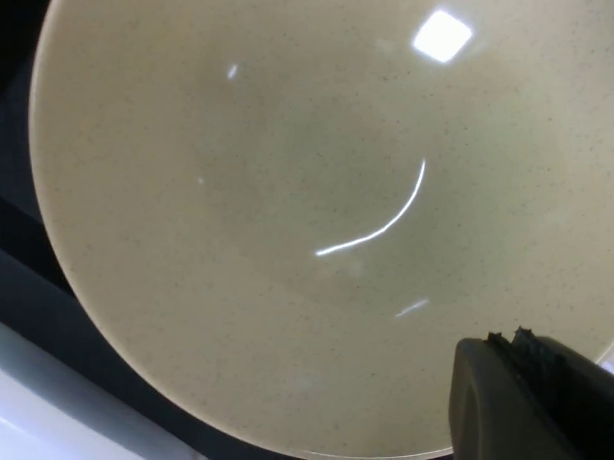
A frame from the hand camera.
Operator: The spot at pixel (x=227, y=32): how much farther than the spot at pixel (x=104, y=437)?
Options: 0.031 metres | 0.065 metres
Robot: 0.031 metres
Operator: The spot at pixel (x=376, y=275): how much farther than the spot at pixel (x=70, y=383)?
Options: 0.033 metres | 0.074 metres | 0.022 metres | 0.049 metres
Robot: 0.049 metres
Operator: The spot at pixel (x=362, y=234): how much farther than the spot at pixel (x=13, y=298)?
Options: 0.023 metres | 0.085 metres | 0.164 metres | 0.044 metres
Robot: 0.044 metres
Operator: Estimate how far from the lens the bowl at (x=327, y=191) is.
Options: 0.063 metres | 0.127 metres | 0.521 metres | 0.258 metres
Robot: 0.258 metres
